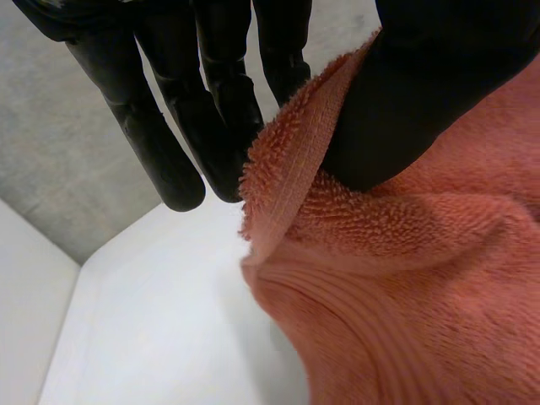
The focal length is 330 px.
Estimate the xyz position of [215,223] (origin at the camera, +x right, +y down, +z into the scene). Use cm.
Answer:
(-8.1, 2.6, 48.5)

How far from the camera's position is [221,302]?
34.1 centimetres

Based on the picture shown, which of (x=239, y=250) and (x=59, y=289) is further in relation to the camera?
(x=59, y=289)

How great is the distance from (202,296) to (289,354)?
148 millimetres

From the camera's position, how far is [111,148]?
630 millimetres

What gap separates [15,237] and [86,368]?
303 millimetres

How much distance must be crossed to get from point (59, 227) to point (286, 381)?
59.8 cm

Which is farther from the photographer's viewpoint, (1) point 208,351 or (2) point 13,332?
(2) point 13,332

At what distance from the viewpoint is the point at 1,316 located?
0.42m

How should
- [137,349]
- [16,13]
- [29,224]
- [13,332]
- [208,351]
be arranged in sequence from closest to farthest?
[208,351], [137,349], [13,332], [16,13], [29,224]

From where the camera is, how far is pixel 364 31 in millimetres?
722

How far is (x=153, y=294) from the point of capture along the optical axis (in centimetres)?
42.3

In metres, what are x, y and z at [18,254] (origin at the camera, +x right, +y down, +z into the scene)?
(-0.408, 0.080, 0.532)

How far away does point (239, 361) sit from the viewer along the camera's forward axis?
0.27 metres

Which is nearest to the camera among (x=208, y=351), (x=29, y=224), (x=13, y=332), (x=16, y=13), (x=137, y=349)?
(x=208, y=351)

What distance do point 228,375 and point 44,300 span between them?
397mm

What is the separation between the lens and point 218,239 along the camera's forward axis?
1.461ft

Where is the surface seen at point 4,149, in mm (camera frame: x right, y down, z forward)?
(-463, -97, 571)

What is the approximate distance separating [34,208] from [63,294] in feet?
0.60

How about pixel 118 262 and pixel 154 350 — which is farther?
pixel 118 262

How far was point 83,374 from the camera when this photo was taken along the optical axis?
1.239ft

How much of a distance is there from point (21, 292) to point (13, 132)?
279 millimetres

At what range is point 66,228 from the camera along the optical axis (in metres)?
0.65
